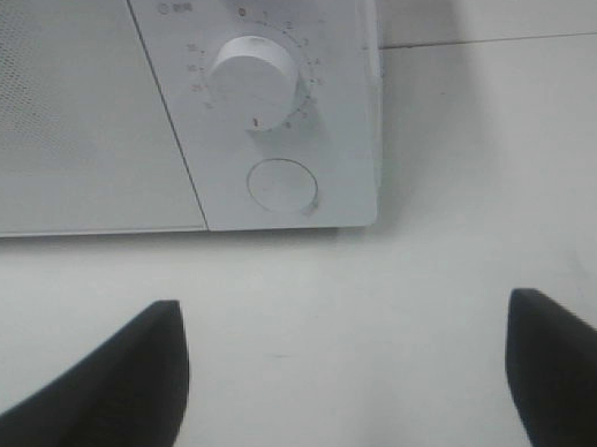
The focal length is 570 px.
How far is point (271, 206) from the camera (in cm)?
29.9
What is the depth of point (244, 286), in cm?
30.1
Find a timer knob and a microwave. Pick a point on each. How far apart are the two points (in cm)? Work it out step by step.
Timer knob: pixel (252, 73), depth ~ 23.5 cm
Microwave: pixel (171, 78), depth ~ 25.8 cm
Difference across the image ~ 4.0 cm
Depth difference = 25.8 - 23.5 = 2.3 cm
Distance = sqrt(difference across the image**2 + depth difference**2) = sqrt(4.0**2 + 2.3**2) = 4.6 cm
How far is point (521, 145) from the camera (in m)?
0.392
